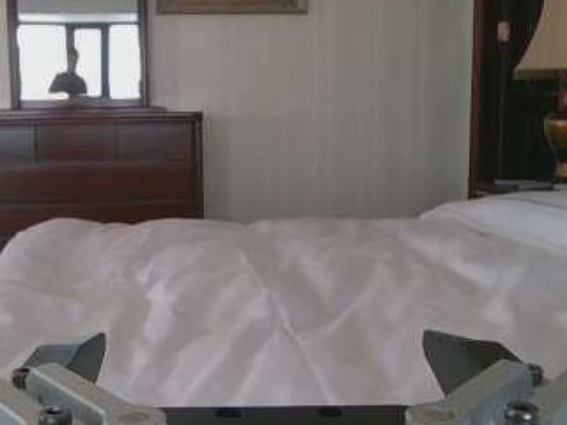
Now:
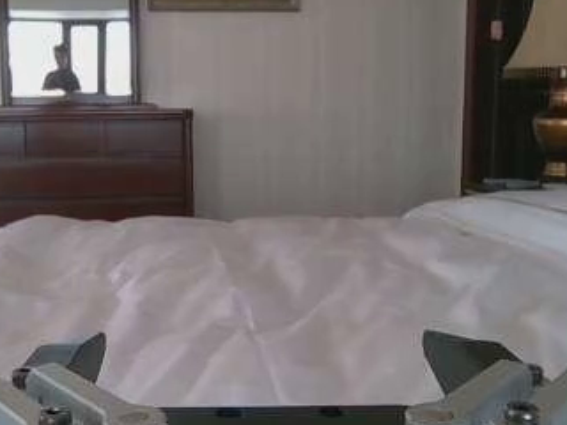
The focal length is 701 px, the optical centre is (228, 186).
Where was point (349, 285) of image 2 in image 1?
[379, 286]
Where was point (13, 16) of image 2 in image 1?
[22, 20]
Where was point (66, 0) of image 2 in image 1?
[74, 4]
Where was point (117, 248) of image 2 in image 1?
[143, 250]
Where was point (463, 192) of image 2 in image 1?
[472, 193]
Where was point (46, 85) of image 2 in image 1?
[53, 89]
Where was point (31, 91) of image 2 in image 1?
[38, 94]
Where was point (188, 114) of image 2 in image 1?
[198, 116]
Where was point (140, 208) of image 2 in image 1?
[151, 210]
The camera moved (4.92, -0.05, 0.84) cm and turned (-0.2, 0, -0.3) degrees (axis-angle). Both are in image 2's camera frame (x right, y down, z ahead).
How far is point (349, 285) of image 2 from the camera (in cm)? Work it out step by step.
Same point in image 1: (379, 286)
Lens distortion: small
Without the rotation = (379, 286) rotated by (0.2, 0, 0.3) degrees = (378, 284)
Parallax in x = 378 - 349 = 29 px
Pixels from centre = 378 - 228 = 150 px
Depth = (focal length * move right - pixels from centre * move ahead) / parallax = (701 * 4.92 - 150 * 0.84) / 29 = (3448.92 - 126) / 29 = 3322.92 / 29 = 114.6 cm
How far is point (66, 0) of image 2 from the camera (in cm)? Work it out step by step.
Same point in image 1: (74, 4)
Lens distortion: small
Without the rotation = (74, 4) rotated by (0.2, 0, 0.3) degrees = (75, 1)
Parallax in x = 75 - 66 = 9 px, too small to triangulate
Depth by eye ~ 355.8 cm
